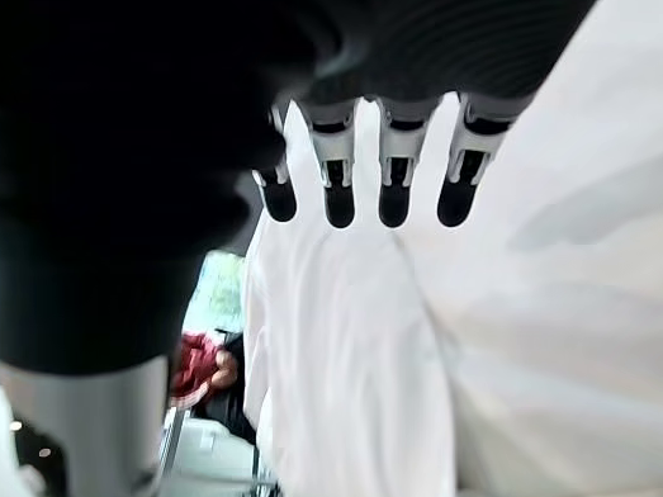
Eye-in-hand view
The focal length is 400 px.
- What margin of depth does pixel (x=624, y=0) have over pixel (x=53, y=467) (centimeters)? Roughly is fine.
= 8
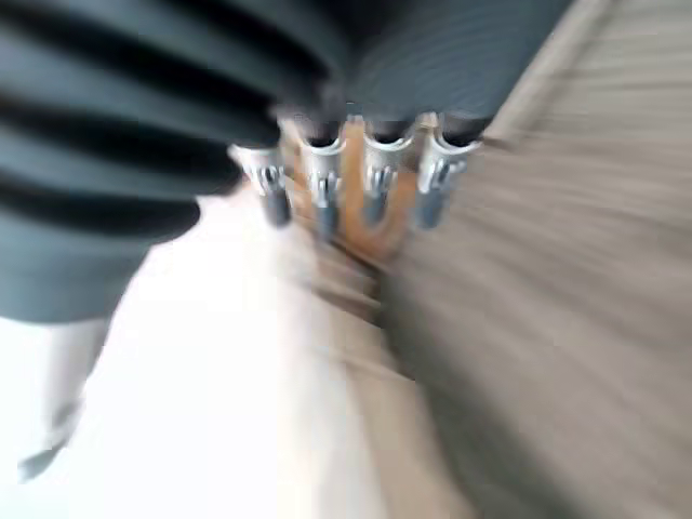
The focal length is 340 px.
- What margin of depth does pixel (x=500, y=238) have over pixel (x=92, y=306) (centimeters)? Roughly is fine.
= 60
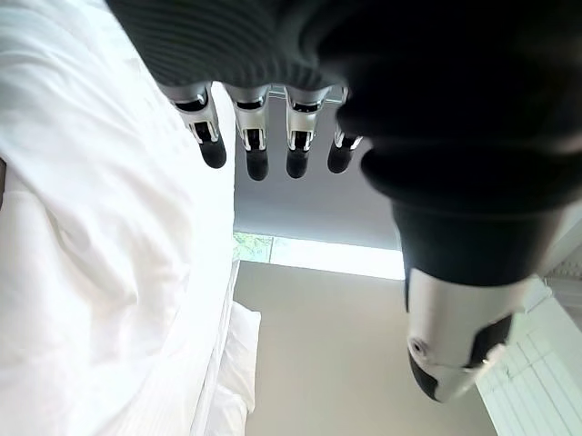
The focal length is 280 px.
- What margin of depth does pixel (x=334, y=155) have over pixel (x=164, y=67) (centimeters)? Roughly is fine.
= 9
